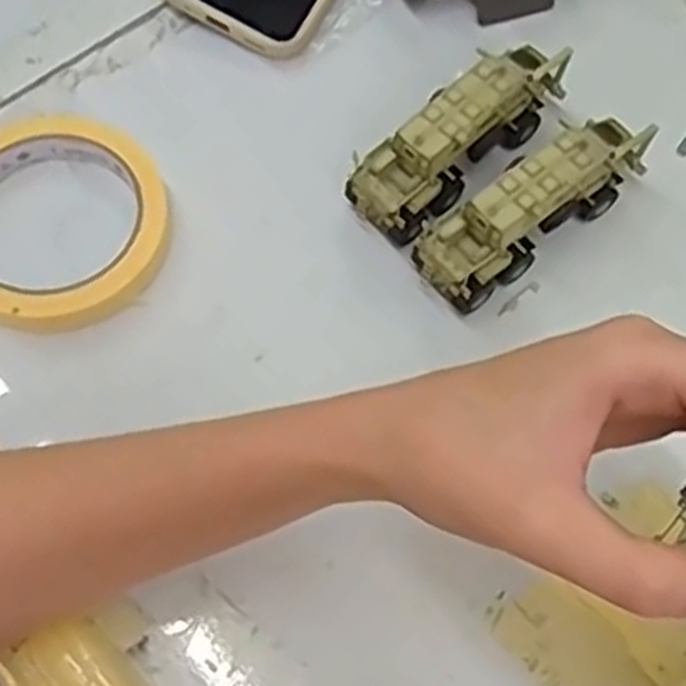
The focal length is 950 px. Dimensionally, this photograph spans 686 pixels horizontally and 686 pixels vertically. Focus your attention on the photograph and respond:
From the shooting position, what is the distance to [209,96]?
47.0 centimetres

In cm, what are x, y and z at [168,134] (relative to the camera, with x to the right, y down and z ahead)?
(-8.5, -10.1, 46.5)

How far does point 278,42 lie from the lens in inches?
18.30

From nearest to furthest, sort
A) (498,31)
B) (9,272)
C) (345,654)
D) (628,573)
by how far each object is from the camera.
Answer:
(628,573) → (345,654) → (9,272) → (498,31)

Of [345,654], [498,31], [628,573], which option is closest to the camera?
[628,573]

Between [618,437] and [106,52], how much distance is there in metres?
0.32

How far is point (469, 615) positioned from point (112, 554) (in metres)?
0.14

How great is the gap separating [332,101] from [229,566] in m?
0.23

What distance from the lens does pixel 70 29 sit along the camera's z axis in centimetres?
47.3

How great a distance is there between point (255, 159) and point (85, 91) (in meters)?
0.09

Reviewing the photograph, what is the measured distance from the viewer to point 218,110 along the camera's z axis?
46.8cm

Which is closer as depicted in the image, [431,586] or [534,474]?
[534,474]

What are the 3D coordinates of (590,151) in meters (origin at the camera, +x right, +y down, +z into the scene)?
(0.104, -0.080, 0.402)

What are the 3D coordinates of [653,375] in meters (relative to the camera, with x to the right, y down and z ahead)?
(0.075, 0.008, 0.230)

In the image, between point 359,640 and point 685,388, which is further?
point 359,640

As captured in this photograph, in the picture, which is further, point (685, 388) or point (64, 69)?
point (64, 69)

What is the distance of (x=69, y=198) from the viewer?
0.45 m

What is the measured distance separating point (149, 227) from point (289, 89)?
11.0 centimetres

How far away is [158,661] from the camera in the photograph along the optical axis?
13.93 inches

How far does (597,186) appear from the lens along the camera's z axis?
1.349ft

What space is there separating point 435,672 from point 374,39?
302 mm

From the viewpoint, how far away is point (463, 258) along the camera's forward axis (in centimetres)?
39.4

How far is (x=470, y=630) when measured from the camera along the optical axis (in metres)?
0.36
